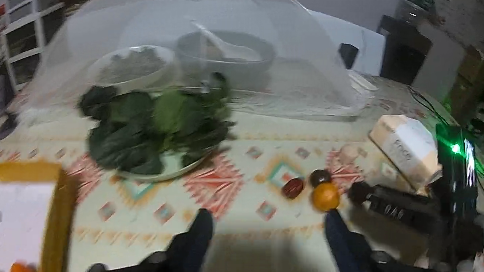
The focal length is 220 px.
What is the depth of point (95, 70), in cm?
33.1
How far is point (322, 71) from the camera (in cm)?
37.0
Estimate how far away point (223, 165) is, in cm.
27.9
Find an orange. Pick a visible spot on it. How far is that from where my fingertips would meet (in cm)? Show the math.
Where the fingertips would meet: at (268, 213), depth ≈ 13.1 cm
Orange: at (325, 196), depth ≈ 24.2 cm
Forward = object depth - fingertip depth = 24.2 - 13.1 = 11.1 cm
Right of the fingertips ≈ 6.2 cm
Down from the fingertips ≈ 1.1 cm
Distance = √(forward² + right² + down²) = √(11.1² + 6.2² + 1.1²) = 12.8 cm
